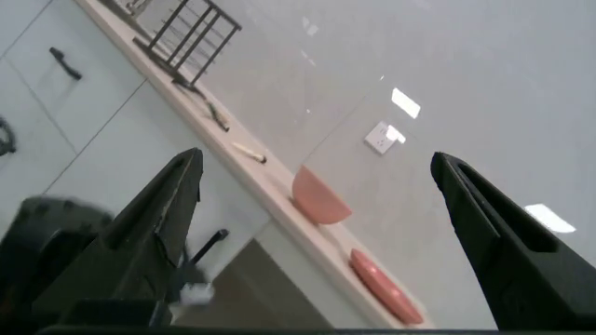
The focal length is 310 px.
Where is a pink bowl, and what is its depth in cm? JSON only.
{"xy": [319, 204], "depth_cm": 57.9}
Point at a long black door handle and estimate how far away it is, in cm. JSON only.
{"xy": [59, 55], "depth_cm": 68.4}
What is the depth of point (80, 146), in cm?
63.5
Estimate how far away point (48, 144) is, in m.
0.66
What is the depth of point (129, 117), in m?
0.61
